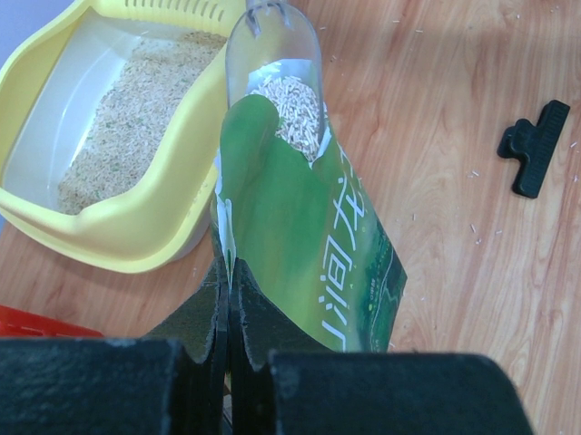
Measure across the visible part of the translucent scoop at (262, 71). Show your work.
Actual size ≈ 5.8 cm
Edge pixels: (226, 74), (320, 68)
Apparent size = √((320 − 226)² + (74 − 68)²) = 94 px
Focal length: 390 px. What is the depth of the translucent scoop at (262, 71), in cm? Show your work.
Depth = focal length × actual size / apparent size = 390 × 5.8 / 94 = 24.1 cm
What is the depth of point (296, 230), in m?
0.195
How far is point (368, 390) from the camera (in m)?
0.032
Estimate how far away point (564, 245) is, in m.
0.351
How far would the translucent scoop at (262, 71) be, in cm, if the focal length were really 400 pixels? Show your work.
Depth = focal length × actual size / apparent size = 400 × 5.8 / 94 = 24.7 cm
